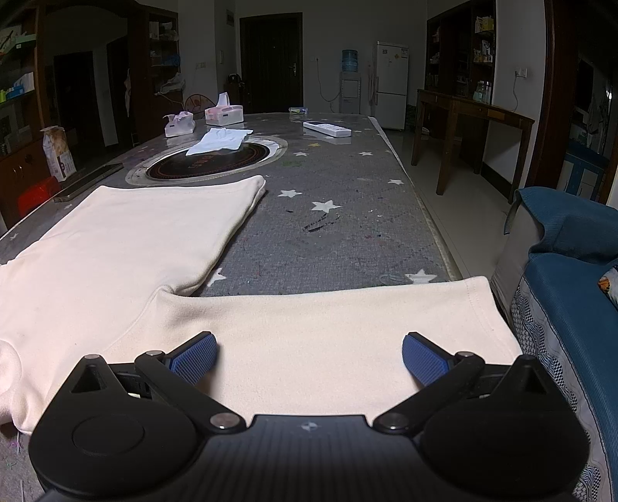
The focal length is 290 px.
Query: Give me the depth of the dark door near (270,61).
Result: Approximately 3.84 m
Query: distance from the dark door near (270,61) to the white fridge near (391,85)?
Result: Approximately 2.00 m
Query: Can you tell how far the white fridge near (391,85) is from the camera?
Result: Approximately 3.59 m
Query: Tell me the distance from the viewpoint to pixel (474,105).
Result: Approximately 1.56 m
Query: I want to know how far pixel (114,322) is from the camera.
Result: Approximately 0.16 m
